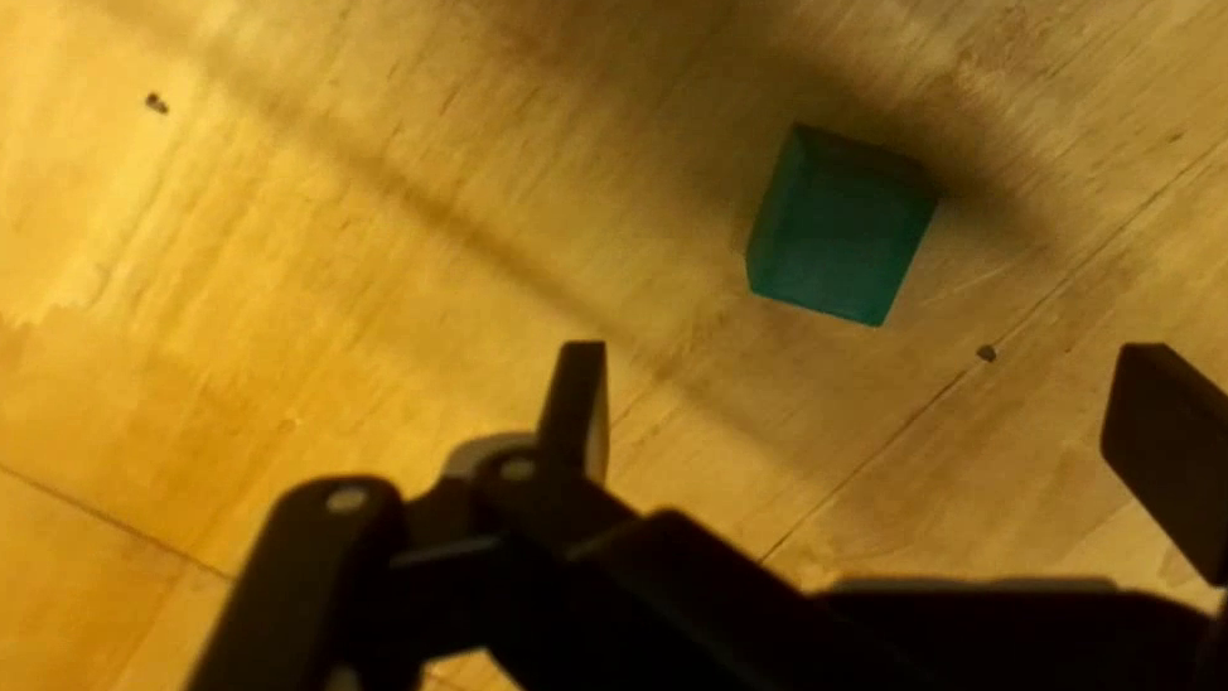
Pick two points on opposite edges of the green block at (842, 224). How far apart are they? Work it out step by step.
True span: about 4.3 cm
Edge pixels: (812, 311), (870, 145)
Span in pixels = sqrt((870 - 812)^2 + (311 - 145)^2) = 176 px
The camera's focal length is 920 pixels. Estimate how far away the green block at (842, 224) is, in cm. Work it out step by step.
Distance = focal length * true span / span in pixels = 920 * 4.3 / 176 = 22.5 cm
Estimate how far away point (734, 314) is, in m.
0.256
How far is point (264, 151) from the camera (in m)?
0.238
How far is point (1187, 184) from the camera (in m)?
0.238
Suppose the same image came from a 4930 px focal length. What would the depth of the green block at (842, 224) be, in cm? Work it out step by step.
Distance = focal length * true span / span in pixels = 4930 * 4.3 / 176 = 120.4 cm
